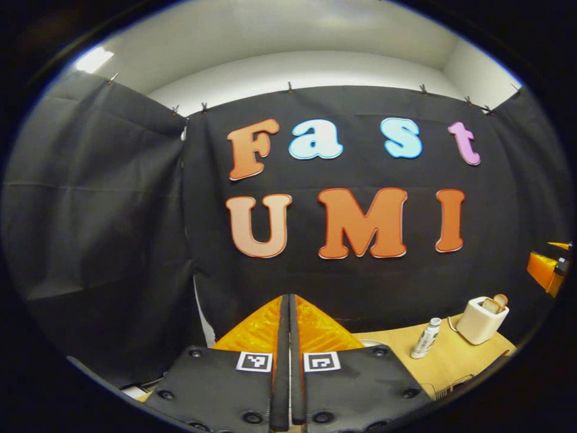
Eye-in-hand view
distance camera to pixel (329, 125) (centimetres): 77.9
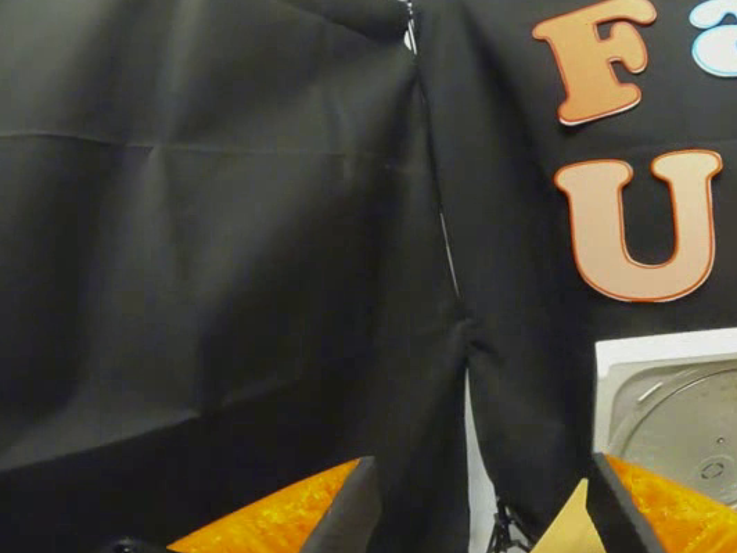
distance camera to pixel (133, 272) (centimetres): 50.5
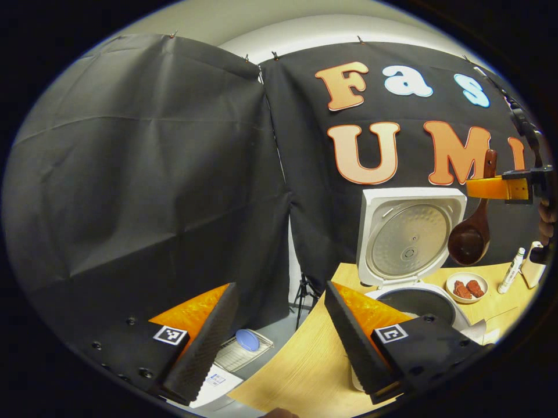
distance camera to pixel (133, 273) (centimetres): 36.0
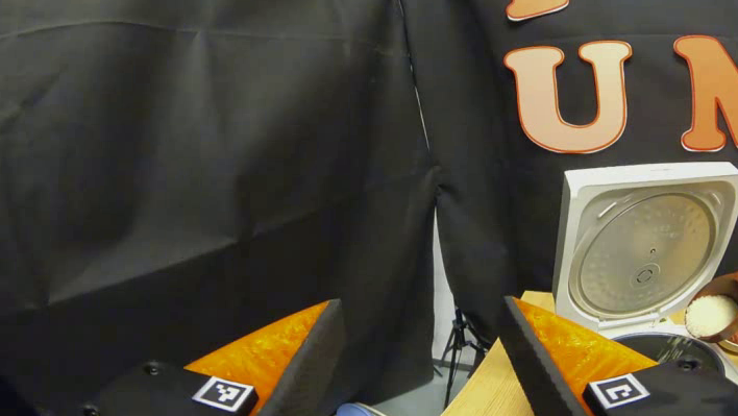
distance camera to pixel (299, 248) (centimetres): 65.9
